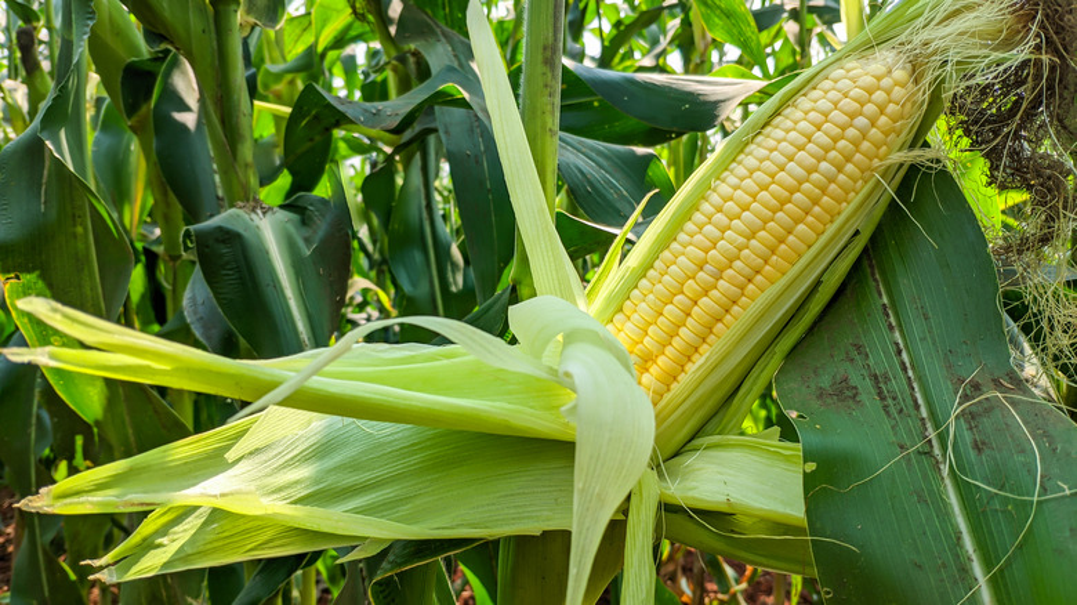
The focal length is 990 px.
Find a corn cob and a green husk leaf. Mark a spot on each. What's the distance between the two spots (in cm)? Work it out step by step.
Corn cob: at (762, 216), depth ~ 38.5 cm
Green husk leaf: at (323, 491), depth ~ 35.3 cm
Difference in the image plane ~ 19.2 cm
Depth difference = 38.5 - 35.3 = 3.2 cm
Total distance = sqrt(difference in the image plane**2 + depth difference**2) = sqrt(19.2**2 + 3.2**2) = 19.5 cm
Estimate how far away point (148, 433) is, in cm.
50.6
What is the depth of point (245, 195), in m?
0.529
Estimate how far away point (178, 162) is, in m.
0.554
